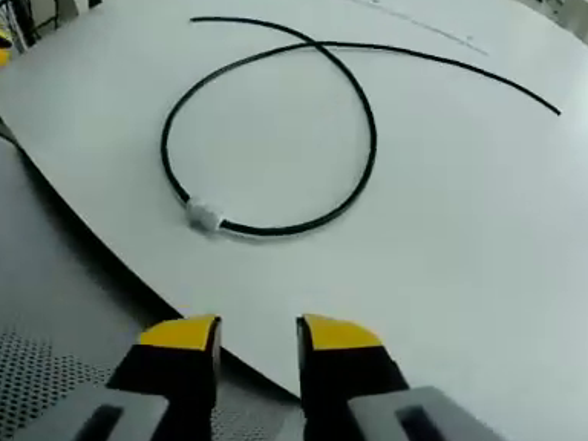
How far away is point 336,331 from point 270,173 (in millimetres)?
207

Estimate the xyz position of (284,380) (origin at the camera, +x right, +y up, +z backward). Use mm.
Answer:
(-5, -110, -202)

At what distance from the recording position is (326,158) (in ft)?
1.002

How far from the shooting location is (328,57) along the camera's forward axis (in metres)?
0.402

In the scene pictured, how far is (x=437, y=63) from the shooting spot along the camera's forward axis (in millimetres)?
430

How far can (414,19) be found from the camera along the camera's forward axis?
518mm

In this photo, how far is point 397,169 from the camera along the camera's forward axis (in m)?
0.306

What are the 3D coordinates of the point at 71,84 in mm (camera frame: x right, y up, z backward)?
(-307, 179, -340)

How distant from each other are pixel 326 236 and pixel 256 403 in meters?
0.140

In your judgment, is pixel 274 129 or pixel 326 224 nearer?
pixel 326 224

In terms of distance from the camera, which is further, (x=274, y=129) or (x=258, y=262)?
(x=274, y=129)

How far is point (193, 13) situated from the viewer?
45.8 centimetres

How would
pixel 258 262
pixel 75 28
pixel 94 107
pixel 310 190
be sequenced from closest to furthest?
pixel 258 262, pixel 310 190, pixel 94 107, pixel 75 28

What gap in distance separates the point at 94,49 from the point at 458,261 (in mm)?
567

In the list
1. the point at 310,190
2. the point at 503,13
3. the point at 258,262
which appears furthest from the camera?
the point at 503,13

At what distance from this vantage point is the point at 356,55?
410 millimetres

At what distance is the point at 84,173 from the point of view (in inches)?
10.63

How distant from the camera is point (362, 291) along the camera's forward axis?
0.241 meters

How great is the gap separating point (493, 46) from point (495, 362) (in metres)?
0.610

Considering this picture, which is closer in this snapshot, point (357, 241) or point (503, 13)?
point (357, 241)

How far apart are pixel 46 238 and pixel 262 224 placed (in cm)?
19.7

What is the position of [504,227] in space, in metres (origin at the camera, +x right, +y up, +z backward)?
(0.216, -0.014, -0.281)

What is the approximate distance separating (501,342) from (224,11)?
1.980 ft
